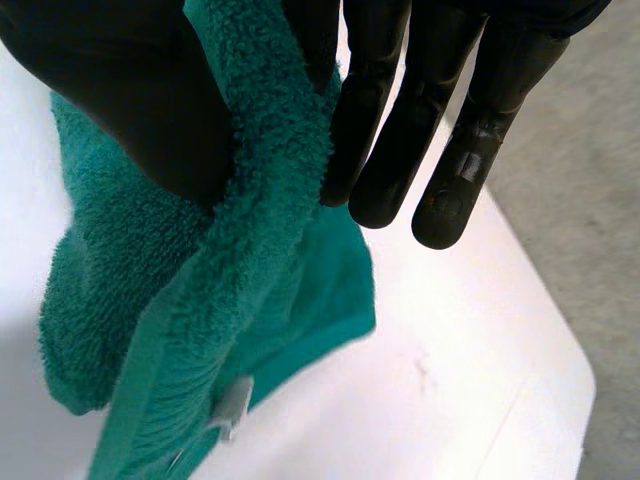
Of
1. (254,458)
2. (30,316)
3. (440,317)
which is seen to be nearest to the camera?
(30,316)

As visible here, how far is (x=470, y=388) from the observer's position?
0.417 metres

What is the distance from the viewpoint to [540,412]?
0.483m

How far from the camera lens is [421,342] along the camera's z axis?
0.400 meters

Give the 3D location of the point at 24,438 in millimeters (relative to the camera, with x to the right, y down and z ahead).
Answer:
(-148, 102, 198)

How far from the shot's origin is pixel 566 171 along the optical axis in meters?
0.592

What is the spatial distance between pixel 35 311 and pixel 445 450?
346 mm

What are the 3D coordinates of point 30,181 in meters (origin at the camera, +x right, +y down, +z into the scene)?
(-0.178, -0.034, 0.243)

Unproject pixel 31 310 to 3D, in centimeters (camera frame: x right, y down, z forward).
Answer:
(-16.0, 4.1, 21.9)

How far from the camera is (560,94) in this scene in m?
0.569

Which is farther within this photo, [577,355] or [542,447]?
[577,355]

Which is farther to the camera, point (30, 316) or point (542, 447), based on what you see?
point (542, 447)

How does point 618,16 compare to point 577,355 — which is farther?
point 577,355

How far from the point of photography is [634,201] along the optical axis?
54.9 cm

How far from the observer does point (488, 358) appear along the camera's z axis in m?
0.460

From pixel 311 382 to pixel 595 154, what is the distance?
0.534 metres

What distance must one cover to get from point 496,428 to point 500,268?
0.240m

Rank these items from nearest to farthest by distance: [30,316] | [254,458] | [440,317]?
1. [30,316]
2. [254,458]
3. [440,317]

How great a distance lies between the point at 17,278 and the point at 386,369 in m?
0.286

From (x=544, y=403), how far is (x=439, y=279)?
22.2 centimetres

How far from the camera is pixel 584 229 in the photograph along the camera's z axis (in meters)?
0.599

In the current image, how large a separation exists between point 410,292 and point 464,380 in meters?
0.109

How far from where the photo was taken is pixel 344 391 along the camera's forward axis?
320 millimetres
